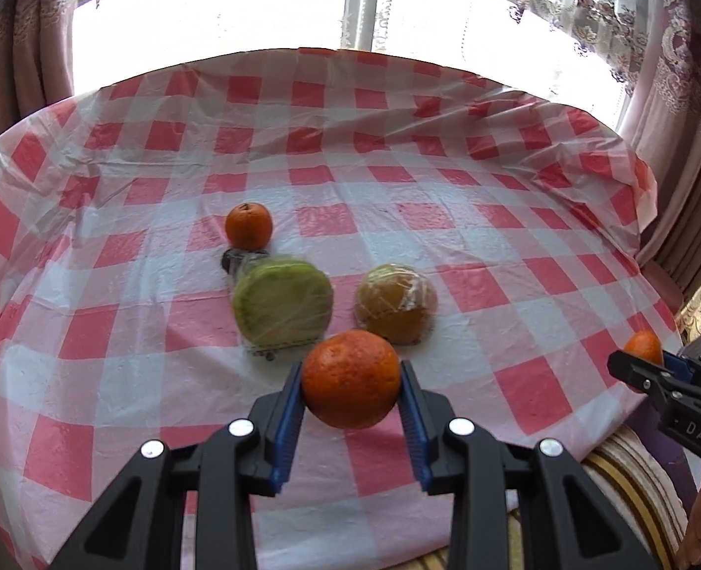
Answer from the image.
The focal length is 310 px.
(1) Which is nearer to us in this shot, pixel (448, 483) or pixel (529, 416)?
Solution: pixel (448, 483)
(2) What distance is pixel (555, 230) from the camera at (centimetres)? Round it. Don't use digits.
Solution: thirty-six centimetres
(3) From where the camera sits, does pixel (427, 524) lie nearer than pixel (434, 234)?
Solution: yep
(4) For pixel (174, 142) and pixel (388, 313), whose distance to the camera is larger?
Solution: pixel (174, 142)
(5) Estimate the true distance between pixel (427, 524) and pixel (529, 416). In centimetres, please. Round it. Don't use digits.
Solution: ten centimetres
